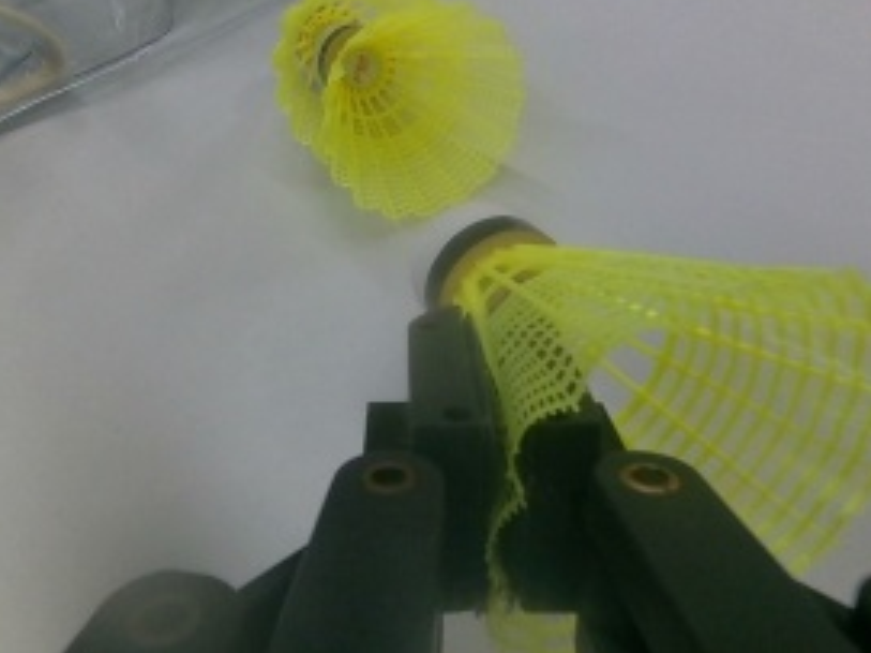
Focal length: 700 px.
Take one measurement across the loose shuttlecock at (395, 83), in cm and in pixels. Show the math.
Physical span ~ 6.4 cm
Edges: (321, 158), (471, 8)
Apparent span = sqrt((471 - 321)**2 + (158 - 8)**2) = 212 px
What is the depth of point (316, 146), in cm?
22.7
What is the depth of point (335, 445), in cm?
17.7
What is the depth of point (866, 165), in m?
0.207
